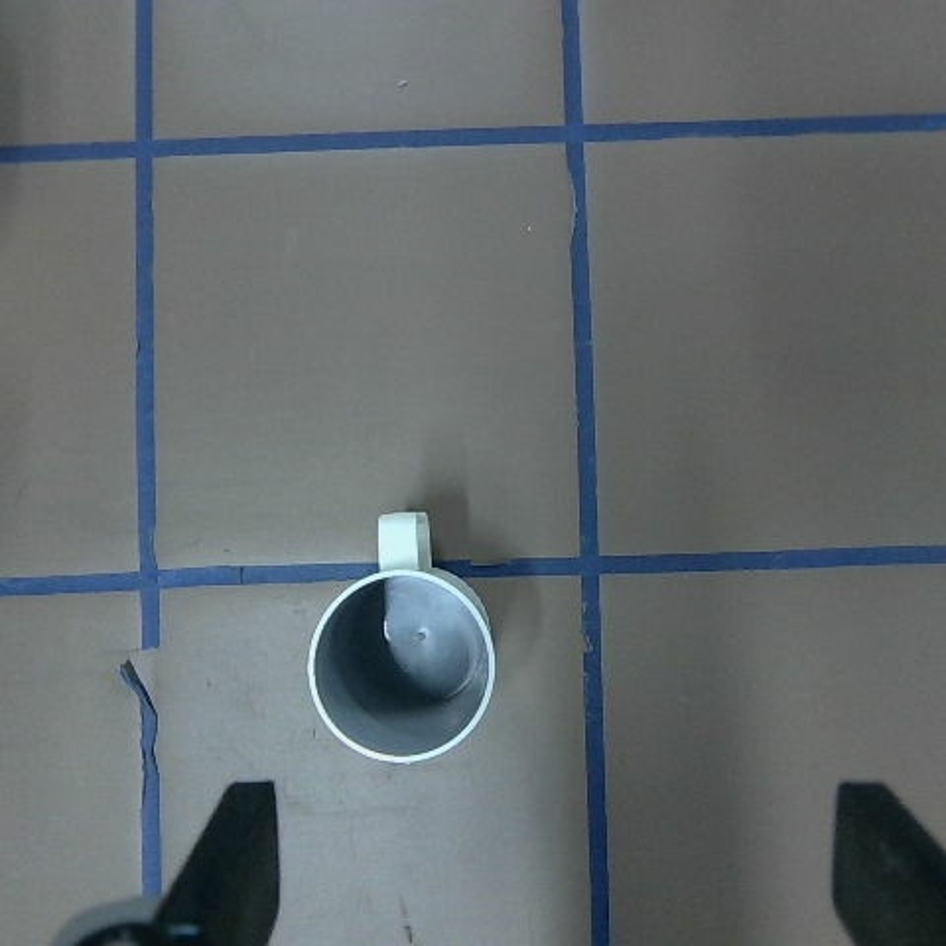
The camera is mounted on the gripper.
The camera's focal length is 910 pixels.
<question>Could you tell me how far to the left or right the cup at pixel column 401, row 665 is from the fingers? Roughly is fine.</question>
<answer>57mm to the left</answer>
<question>How far should I advance the hand so its fingertips are level with the cup at pixel column 401, row 665? Roughly is fine.</question>
<answer>328mm</answer>
